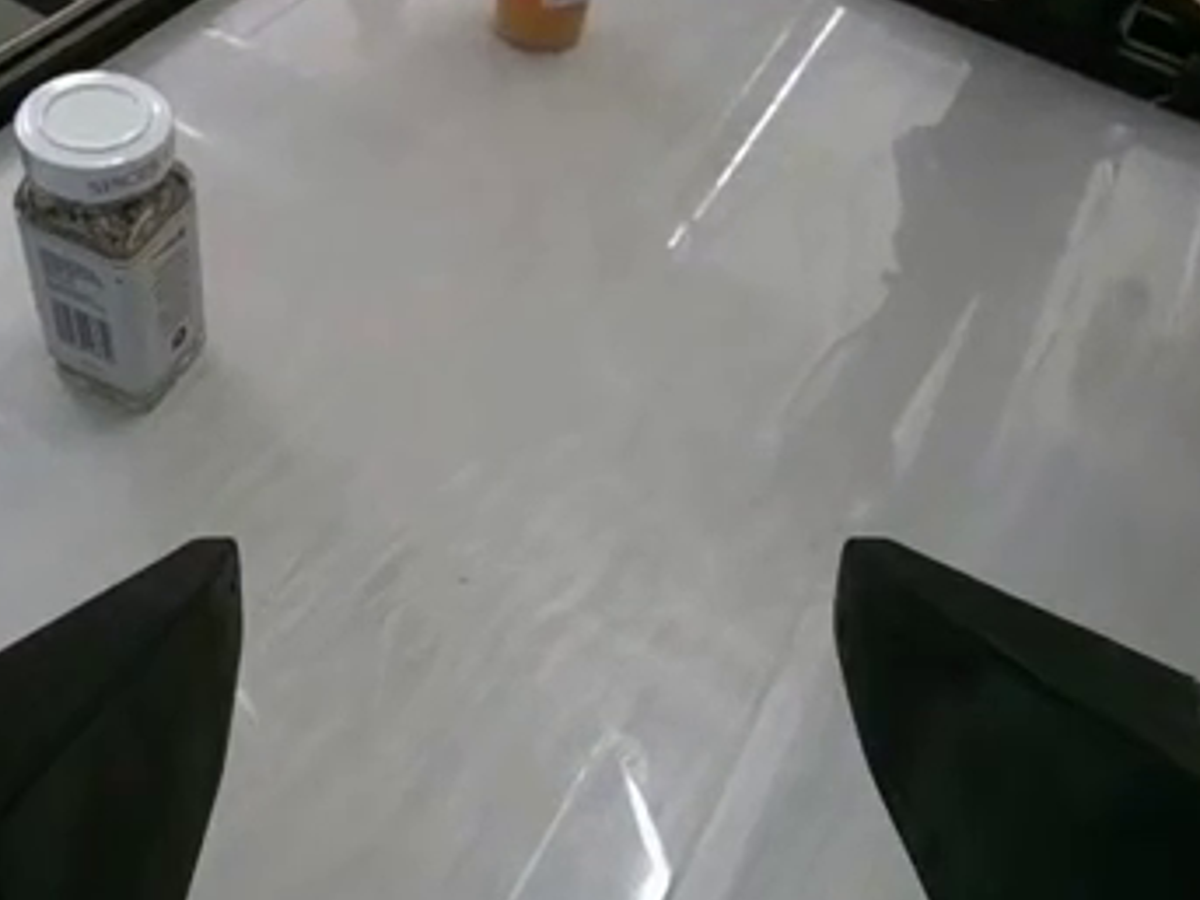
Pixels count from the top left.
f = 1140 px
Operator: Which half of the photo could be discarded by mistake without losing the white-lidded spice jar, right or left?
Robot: right
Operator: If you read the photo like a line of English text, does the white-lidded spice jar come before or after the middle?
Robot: before
